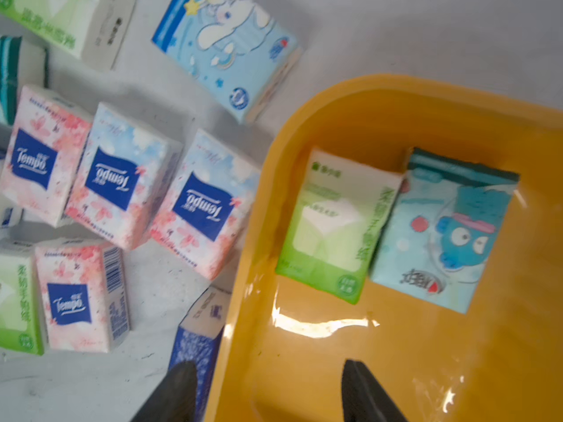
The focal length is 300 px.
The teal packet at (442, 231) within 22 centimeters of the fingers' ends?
yes

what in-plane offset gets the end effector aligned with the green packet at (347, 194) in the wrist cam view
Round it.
4 centimeters to the right and 2 centimeters up to line up with the green packet at (347, 194).

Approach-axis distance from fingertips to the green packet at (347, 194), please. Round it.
It's 8 centimeters.

